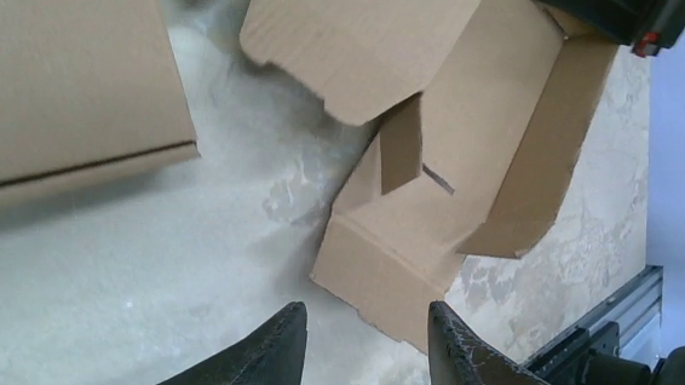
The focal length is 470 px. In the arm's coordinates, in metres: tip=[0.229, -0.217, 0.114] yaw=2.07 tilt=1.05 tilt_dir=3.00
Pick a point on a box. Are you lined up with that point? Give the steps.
Box: pixel (95, 108)
Where the gripper would land if it went straight down: (216, 276)
Gap right in the picture ~ -0.056 m
Gap up in the picture ~ 0.064 m
Picture right, in the arm's axes = (cos(yaw), sin(yaw)) = (cos(2.07), sin(2.07)) = (-0.479, 0.878)
Picture up, in the arm's axes = (-sin(yaw), cos(yaw)) = (-0.878, -0.479)
Move = gap right * picture right + gap up * picture up = -0.056 * (-0.479, 0.878) + 0.064 * (-0.878, -0.479) = (-0.029, -0.080) m
New position = tip + move = (0.229, -0.217) + (-0.029, -0.080) = (0.200, -0.297) m
Length of the move = sqrt((-0.029)**2 + (-0.080)**2) = 0.085 m
Lined up (within 0.02 m)? 0.085 >= 0.02, so no
